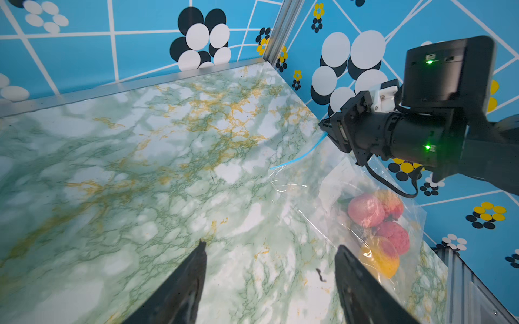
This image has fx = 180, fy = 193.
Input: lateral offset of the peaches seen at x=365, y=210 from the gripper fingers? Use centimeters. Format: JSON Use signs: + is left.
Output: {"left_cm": -20.0}
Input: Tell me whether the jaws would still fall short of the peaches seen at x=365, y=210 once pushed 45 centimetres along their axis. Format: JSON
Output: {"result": false}
